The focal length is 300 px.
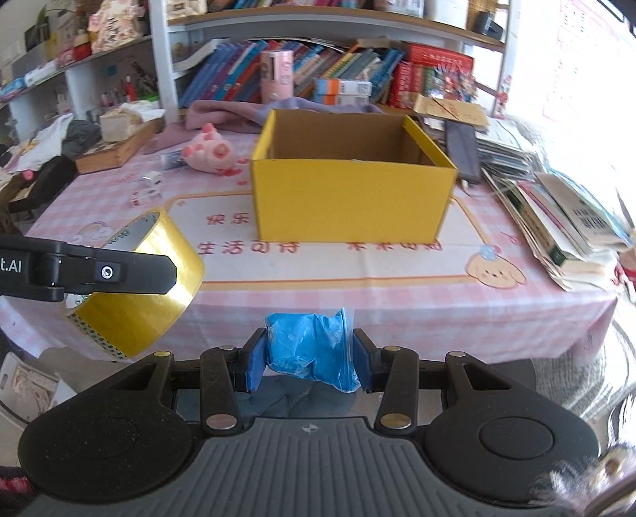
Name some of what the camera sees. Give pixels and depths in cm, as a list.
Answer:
- open yellow cardboard box (350, 198): 33.8 cm
- pink holder (276, 75): 63.3 cm
- blue plastic bag (310, 350): 12.8 cm
- purple cloth (247, 111): 62.7 cm

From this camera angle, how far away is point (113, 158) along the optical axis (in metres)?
0.56

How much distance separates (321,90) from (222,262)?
1.889ft

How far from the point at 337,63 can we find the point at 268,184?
0.59 meters

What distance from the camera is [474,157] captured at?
0.52 meters

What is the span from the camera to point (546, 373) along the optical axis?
0.54 meters

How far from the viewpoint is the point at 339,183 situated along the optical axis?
32.2 centimetres

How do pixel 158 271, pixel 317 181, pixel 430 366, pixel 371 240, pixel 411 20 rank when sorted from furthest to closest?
pixel 411 20 → pixel 371 240 → pixel 317 181 → pixel 158 271 → pixel 430 366

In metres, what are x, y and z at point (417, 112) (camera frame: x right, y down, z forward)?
(0.249, -0.347, 0.581)

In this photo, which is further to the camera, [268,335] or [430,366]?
[268,335]

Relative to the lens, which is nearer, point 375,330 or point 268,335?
point 268,335

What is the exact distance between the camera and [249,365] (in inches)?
3.85

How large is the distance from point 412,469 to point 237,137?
72.5 cm

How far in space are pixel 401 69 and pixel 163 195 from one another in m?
0.71

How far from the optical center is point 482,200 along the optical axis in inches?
19.15

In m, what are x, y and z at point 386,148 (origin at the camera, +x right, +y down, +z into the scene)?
(0.142, -0.212, 0.498)

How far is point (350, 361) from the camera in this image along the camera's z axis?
0.406 feet

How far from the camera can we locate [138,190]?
0.49 metres
